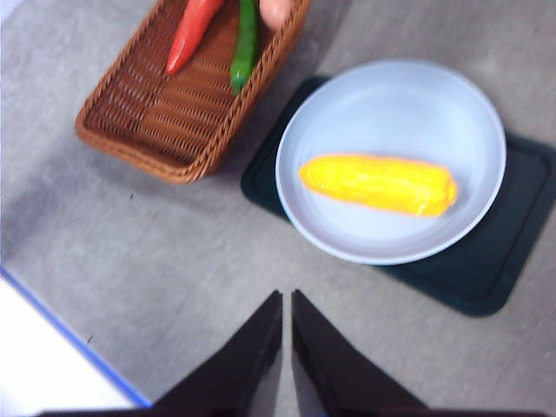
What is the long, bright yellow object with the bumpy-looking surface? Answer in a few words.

an ear of corn

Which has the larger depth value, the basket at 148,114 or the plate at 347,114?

basket

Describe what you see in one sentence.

A yellow ear of corn lies in a round, pale dish on a black base on a grey surface, next to a brown woven basket holding a red pepper, a green pepper and a pinkish item, with your dark gripper at the bottom edge.

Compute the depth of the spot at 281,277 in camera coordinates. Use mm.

370

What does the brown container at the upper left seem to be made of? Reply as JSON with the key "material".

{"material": "woven wicker"}

